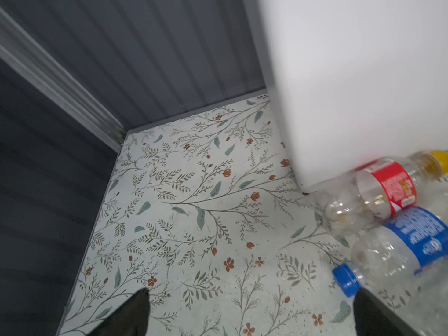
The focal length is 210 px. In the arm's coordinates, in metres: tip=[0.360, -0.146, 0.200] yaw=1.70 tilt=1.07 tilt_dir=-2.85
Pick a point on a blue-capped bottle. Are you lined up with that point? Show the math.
Blue-capped bottle: at (436, 228)
Where the gripper would land if lowered straight down: (292, 317)
Error right in the picture: about 0.153 m
Error up in the picture: about 0.064 m
Picture right, in the arm's axes = (cos(yaw), sin(yaw)) = (cos(1.70), sin(1.70)) = (-0.129, 0.992)
Picture up, in the arm's axes = (-sin(yaw), cos(yaw)) = (-0.992, -0.129)
Move = error right * picture right + error up * picture up = 0.153 * (-0.129, 0.992) + 0.064 * (-0.992, -0.129) = (-0.083, 0.144) m
Goal = tip + move = (0.360, -0.146) + (-0.083, 0.144) = (0.277, -0.002) m
Distance to move = sqrt((-0.083)^2 + 0.144^2) = 0.166 m
Lined up (within 0.02 m)? 0.166 >= 0.02, so no
